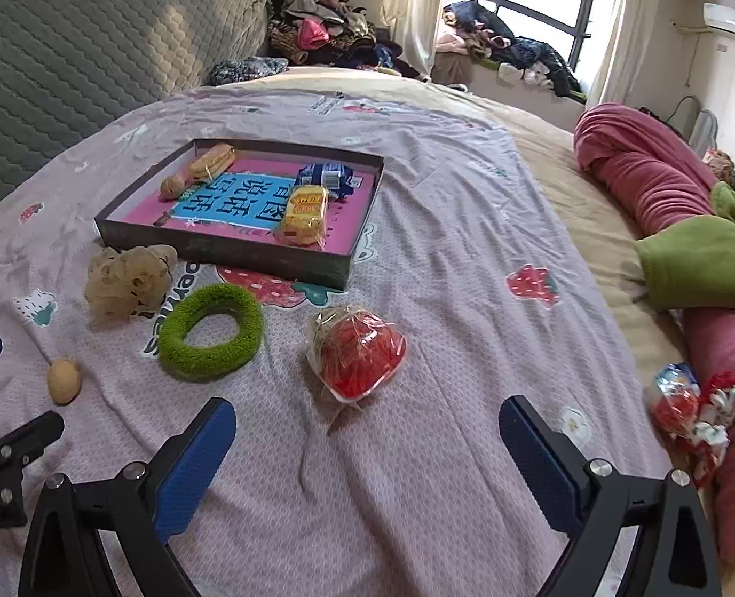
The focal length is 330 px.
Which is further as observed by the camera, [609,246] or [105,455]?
[609,246]

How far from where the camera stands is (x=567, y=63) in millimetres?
1985

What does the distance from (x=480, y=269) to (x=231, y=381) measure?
244 mm

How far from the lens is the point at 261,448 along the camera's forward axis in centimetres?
16.6

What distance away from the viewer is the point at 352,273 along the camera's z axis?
0.955 feet

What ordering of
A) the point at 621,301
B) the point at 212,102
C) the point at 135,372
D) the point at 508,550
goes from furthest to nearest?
the point at 212,102, the point at 621,301, the point at 135,372, the point at 508,550

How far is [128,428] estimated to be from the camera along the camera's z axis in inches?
6.02

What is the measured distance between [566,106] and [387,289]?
2956 mm

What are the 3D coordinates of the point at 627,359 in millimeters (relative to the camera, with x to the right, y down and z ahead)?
(263, 60, 250)

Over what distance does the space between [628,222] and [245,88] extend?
43.56 inches

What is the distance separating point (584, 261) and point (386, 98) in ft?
2.62

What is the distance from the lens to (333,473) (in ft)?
0.53

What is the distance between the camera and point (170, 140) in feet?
1.57

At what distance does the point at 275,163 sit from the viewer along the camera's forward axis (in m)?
0.43

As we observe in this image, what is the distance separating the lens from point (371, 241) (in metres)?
0.33

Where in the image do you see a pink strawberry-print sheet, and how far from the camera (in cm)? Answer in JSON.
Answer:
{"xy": [453, 189], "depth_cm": 43.1}

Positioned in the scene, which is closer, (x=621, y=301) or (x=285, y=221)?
(x=285, y=221)

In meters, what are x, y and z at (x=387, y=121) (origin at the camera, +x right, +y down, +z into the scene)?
(0.041, -0.368, 0.612)
